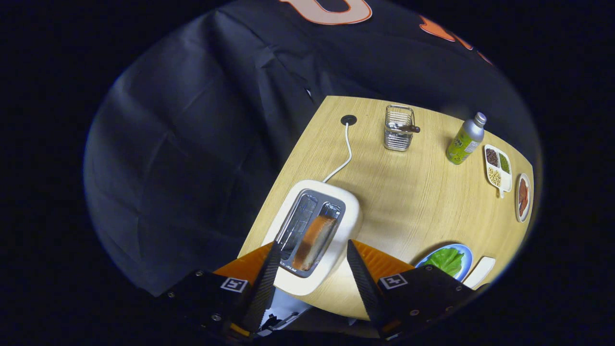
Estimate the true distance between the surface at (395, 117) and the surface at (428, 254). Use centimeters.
around 40.5 cm

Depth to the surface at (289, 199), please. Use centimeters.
around 27.1 cm

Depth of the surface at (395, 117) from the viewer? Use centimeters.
around 34.8 cm

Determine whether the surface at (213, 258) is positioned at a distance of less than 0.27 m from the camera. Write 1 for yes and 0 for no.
0

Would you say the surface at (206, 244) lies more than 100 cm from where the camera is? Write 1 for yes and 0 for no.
0

